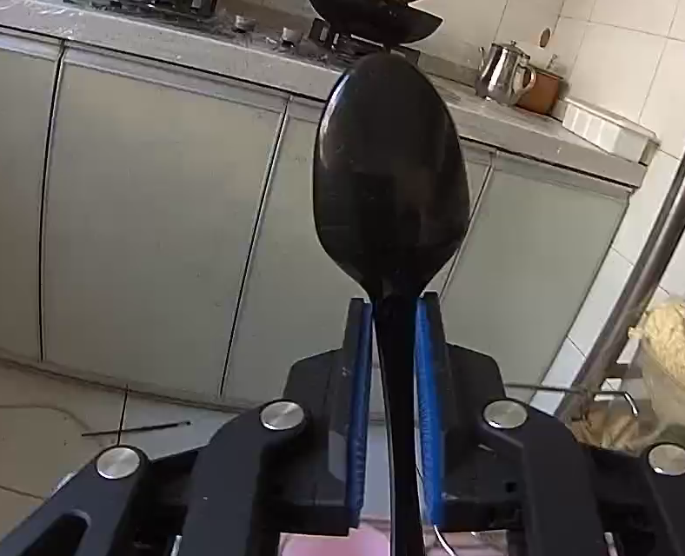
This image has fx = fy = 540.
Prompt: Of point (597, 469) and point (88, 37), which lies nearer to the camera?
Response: Point (597, 469)

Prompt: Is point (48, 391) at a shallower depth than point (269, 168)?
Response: No

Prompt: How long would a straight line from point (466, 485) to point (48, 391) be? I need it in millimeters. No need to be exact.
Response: 1179 millimeters

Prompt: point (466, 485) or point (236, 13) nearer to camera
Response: Point (466, 485)

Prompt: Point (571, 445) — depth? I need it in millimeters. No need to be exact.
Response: 73 millimeters

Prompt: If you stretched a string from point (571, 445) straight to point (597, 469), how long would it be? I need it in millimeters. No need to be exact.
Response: 7 millimeters

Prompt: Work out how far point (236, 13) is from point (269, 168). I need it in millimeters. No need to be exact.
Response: 567 millimeters

